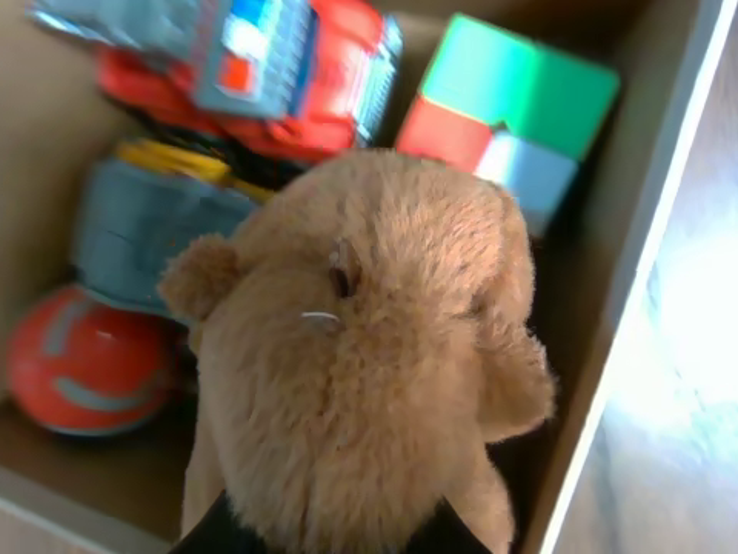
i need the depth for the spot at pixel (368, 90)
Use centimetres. Depth: 17.1 cm.
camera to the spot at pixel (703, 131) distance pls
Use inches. 7.3 in or so.
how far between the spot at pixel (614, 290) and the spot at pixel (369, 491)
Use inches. About 2.8 in, straight-line.
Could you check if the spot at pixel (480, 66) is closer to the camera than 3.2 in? no
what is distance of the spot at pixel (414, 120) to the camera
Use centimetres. It's 15.4 cm away.
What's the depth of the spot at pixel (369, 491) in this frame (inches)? Roughly 2.4 in from the viewpoint.
